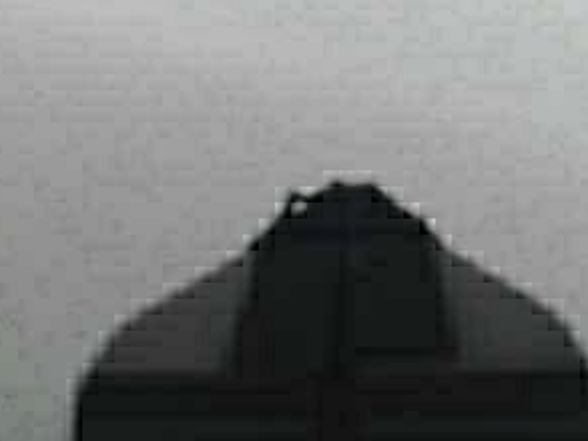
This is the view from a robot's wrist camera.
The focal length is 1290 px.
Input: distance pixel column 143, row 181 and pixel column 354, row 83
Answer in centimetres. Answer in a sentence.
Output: Pixel column 143, row 181 and pixel column 354, row 83 are 12.0 cm apart.
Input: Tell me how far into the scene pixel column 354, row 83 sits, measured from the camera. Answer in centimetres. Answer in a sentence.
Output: The estimated depth of pixel column 354, row 83 from the camera is 67.3 cm.
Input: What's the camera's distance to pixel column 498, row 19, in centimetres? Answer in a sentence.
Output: In this image, the depth of pixel column 498, row 19 is roughly 68.7 cm.
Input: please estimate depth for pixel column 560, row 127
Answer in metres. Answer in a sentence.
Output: Pixel column 560, row 127 lies at roughly 0.640 m from the camera.
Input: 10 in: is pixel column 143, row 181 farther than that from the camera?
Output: yes
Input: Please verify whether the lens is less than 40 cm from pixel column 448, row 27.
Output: no
